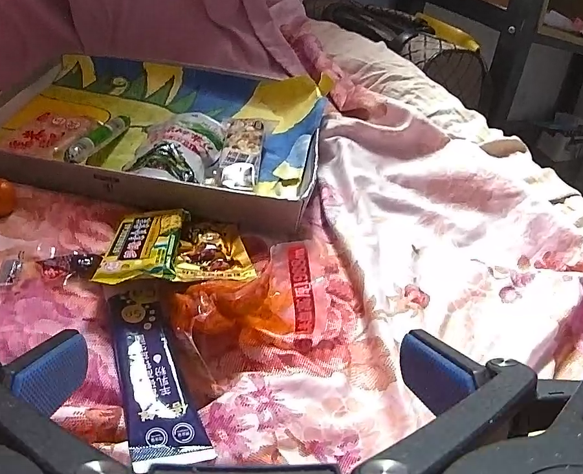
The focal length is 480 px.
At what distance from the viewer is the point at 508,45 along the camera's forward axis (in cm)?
83.8

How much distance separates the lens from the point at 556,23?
86.7 centimetres

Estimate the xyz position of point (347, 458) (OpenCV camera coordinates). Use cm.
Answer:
(3.7, 13.6, 27.5)

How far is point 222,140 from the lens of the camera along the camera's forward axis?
51.1cm

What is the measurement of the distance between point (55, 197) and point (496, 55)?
85.2 centimetres

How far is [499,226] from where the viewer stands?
1.536ft

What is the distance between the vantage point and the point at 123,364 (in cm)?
28.6

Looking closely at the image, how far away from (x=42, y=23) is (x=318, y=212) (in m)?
0.528

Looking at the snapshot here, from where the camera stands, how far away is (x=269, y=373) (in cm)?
30.5

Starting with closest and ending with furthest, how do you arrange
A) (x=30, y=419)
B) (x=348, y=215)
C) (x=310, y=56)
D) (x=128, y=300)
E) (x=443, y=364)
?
(x=30, y=419) → (x=443, y=364) → (x=128, y=300) → (x=348, y=215) → (x=310, y=56)

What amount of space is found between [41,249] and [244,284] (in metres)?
0.178

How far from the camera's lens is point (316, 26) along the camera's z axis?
0.748 meters

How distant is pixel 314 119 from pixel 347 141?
4.5cm

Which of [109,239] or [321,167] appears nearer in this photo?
[109,239]

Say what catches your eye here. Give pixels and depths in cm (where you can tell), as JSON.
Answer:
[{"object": "fan", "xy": [451, 56], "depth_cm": 72.8}, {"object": "orange net bag", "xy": [257, 308]}, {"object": "dark blue stick packet", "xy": [156, 384], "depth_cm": 27.8}, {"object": "clear candy wrapper", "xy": [44, 265]}, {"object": "shallow grey box", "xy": [122, 184], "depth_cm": 39.7}]

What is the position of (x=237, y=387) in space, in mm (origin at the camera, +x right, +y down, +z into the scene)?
(-32, 93, 287)

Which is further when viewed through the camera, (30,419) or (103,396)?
(103,396)

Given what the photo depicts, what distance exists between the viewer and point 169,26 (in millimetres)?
706
